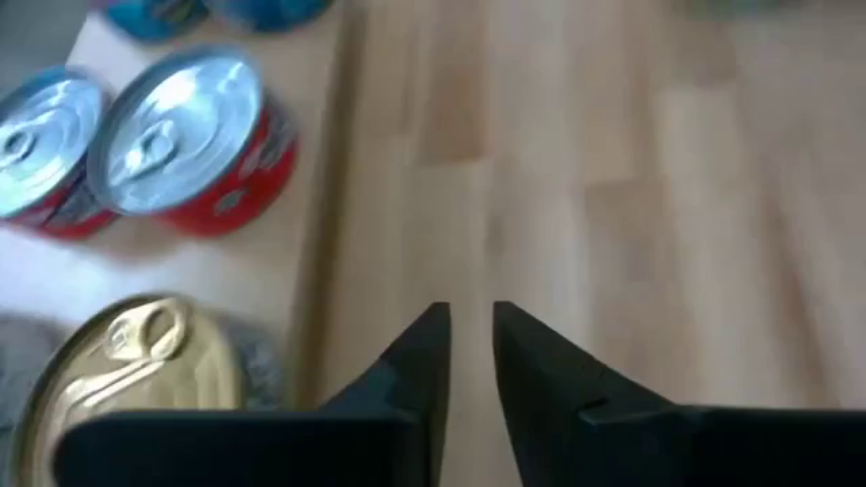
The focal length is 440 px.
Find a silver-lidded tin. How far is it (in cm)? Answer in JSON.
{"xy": [52, 110], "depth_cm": 21.6}
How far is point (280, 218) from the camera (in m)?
0.20
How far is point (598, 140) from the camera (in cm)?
22.4
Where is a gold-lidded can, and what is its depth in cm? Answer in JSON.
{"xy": [149, 359], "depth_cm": 14.8}
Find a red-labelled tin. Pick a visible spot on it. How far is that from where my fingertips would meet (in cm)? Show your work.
Where the fingertips would meet: pixel (476, 324), depth: about 11.0 cm
Red-labelled tin: pixel (191, 163), depth: about 18.0 cm
Ahead = object depth - fingertip depth = 18.0 - 11.0 = 7.0 cm
Right of the fingertips: about -11.1 cm
Down from the fingertips: about -5.4 cm
Total distance = sqrt(ahead^2 + right^2 + down^2) = sqrt(7.0^2 + (-11.1)^2 + (-5.4)^2) = 14.2 cm
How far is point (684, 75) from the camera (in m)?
0.23
